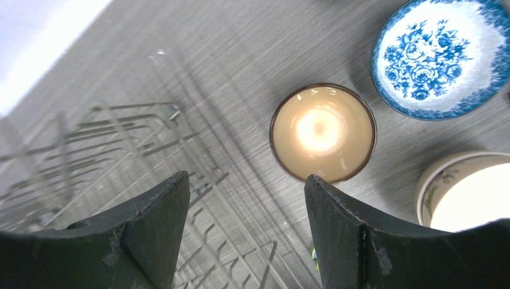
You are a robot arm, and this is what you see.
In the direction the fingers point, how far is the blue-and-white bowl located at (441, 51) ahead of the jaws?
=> 17.2 cm
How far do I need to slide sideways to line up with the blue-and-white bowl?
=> Right: 20.6 cm
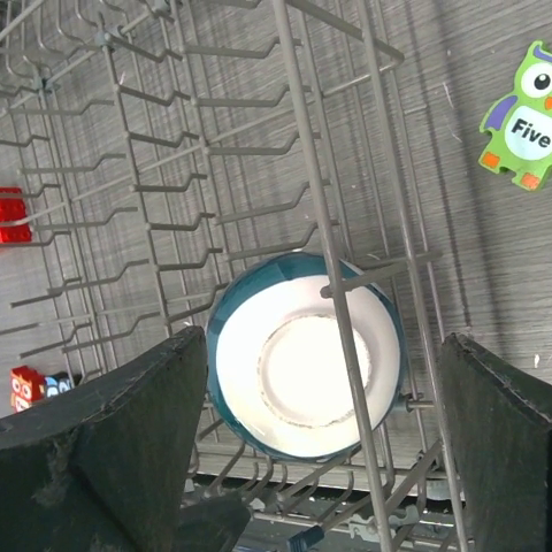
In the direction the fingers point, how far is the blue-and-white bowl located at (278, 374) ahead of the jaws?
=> 3.4 cm
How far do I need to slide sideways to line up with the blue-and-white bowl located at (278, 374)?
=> Left: 2.2 cm
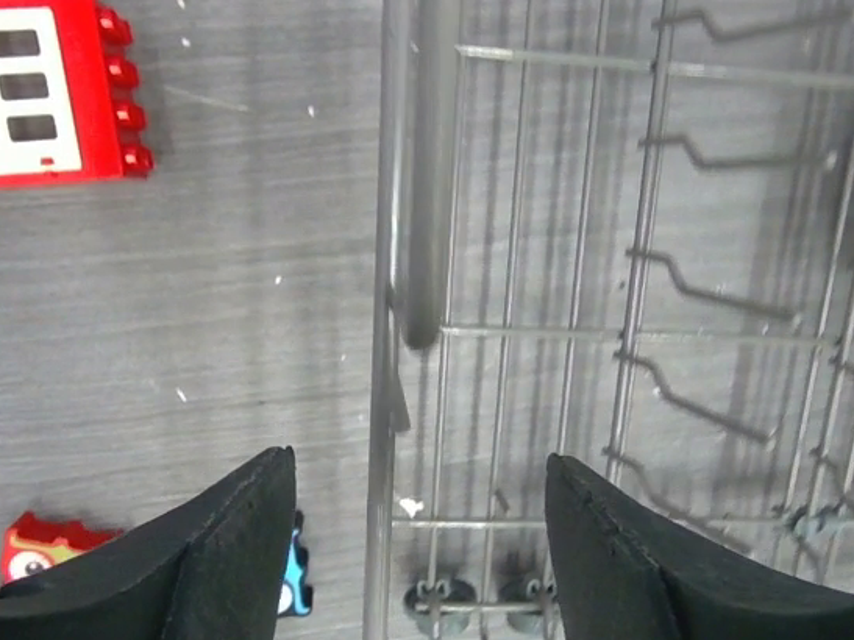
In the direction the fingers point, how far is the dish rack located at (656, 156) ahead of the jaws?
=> 19.3 cm
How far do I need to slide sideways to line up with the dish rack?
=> Right: 10.6 cm
